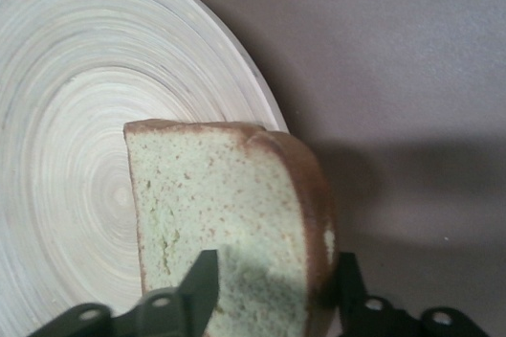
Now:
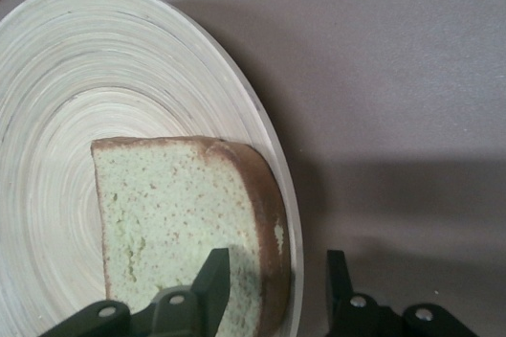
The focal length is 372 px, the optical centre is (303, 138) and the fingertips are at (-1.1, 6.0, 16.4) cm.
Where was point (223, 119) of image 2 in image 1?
[221, 89]
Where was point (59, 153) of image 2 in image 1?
[60, 138]
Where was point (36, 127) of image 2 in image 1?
[35, 113]
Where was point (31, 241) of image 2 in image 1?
[39, 227]
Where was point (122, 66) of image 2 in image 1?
[116, 44]
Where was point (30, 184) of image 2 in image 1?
[33, 170]
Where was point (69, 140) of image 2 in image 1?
[69, 123]
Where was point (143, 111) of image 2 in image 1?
[140, 89]
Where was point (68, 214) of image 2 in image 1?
[73, 199]
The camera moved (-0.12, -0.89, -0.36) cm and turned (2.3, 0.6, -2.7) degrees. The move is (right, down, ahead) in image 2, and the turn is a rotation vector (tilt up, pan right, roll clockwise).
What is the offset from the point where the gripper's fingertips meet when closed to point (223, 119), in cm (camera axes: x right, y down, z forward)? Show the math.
In image 1: (221, 89)
Lens distortion: small
With the camera's turn undone = (221, 89) rotated by (-2.3, -0.6, 2.7) degrees = (219, 100)
Disparity in y = 100 - 119 = -19 px
Pixels from centre = 100 - 138 = -38 px
Depth = (focal length * move down - pixels from centre * move ahead) / disparity = (372 * (-0.89) - (-38) * (-0.36)) / (-19) = (-331.08 - 13.68) / (-19) = -344.76 / (-19) = 18.1 cm
Right of the camera = (x - centre x) * depth / focal length = (223 - 303) * 18.1 / 372 = -3.9 cm
Down from the camera = (y - centre y) * depth / focal length = (119 - 138) * 18.1 / 372 = -0.9 cm
From the fingertips = (right, down, depth) - fingertips = (-3.9, -0.9, 18.1) - (-1.1, 6.0, 16.4) = (-2.8, -6.9, 1.7) cm
Between the fingers? no
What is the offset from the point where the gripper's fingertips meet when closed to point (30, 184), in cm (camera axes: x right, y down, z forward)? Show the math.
In image 1: (33, 170)
Lens distortion: small
With the camera's turn undone = (33, 170) rotated by (-2.3, -0.6, 2.7) degrees = (24, 172)
Disparity in y = 172 - 184 = -12 px
Pixels from centre = 172 - 138 = 34 px
Depth = (focal length * move down - pixels from centre * move ahead) / disparity = (372 * (-0.89) - 34 * (-0.36)) / (-12) = (-331.08 - (-12.24)) / (-12) = -318.84 / (-12) = 26.6 cm
Right of the camera ≈ -19.9 cm
Down from the camera ≈ 3.3 cm
From the fingertips = (right, down, depth) - fingertips = (-19.9, 3.3, 26.6) - (-1.1, 6.0, 16.4) = (-18.8, -2.7, 10.2) cm
Between the fingers? no
